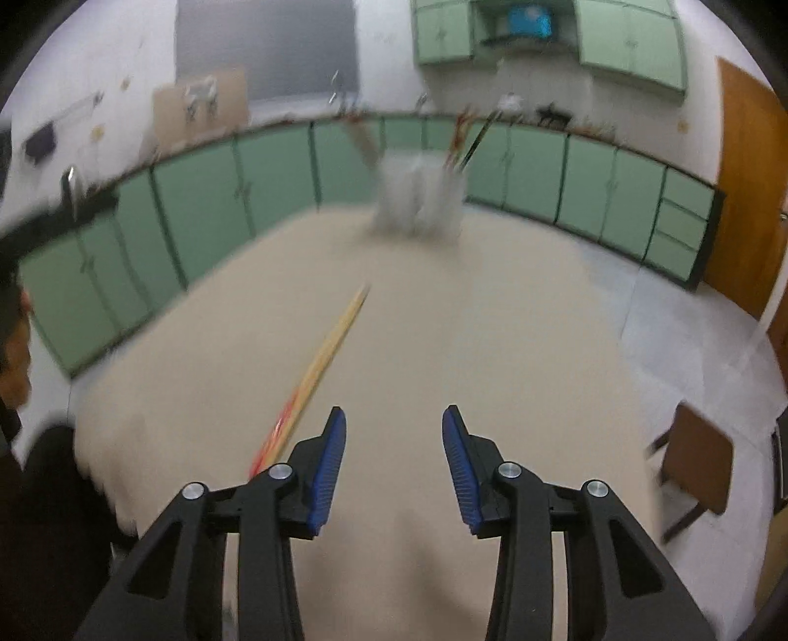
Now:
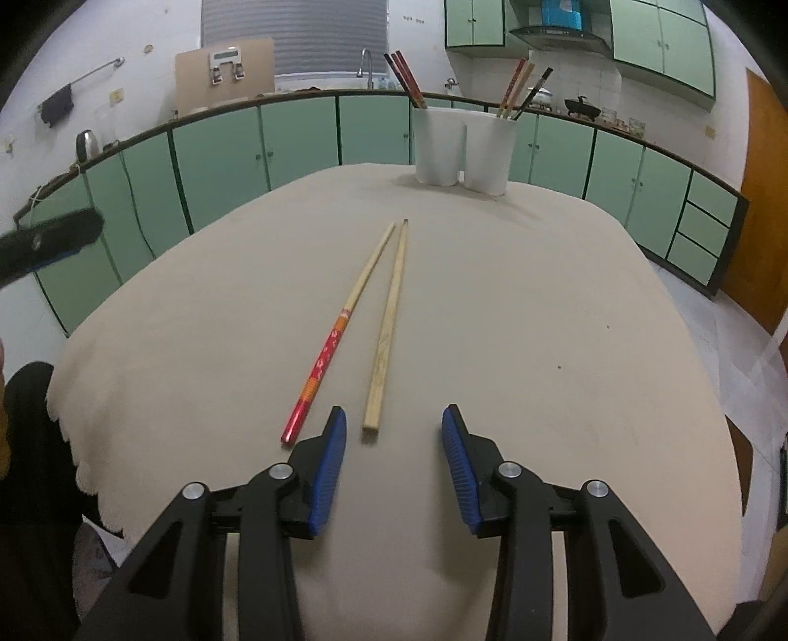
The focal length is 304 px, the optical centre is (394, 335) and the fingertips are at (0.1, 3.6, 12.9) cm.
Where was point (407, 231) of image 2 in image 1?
[372, 279]
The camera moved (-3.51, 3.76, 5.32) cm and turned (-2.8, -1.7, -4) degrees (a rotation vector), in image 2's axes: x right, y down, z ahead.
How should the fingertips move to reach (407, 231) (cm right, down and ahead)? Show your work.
In image 1: (372, 279)
Lens distortion: too large to triangulate
Depth by eye ≈ 28.2 cm
Right of the camera ≈ 1.3 cm
Down from the camera ≈ -10.0 cm
Offset = (right, down, depth) - fingertips = (1.3, -10.0, 28.2) - (0.1, 3.6, 12.9) = (1.2, -13.6, 15.3) cm
Is that point where the fingertips would close? no
